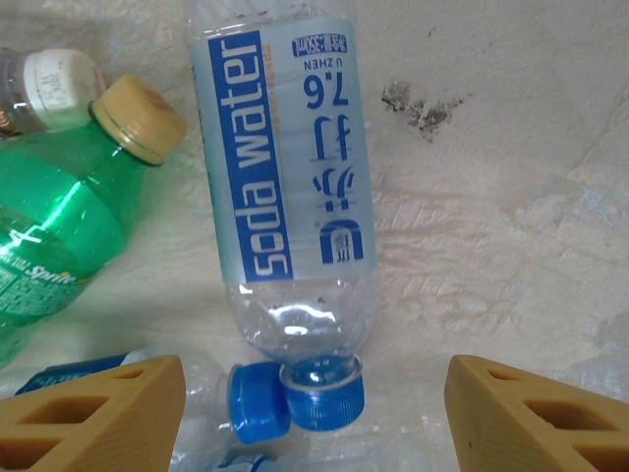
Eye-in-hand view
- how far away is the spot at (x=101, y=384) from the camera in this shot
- Depth: 0.075m.
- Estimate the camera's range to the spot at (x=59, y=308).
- Maybe 0.160m.
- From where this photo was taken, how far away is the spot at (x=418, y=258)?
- The spot at (x=418, y=258) sits about 0.172m away.
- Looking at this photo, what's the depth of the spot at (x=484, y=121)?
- The spot at (x=484, y=121) sits about 0.161m away.
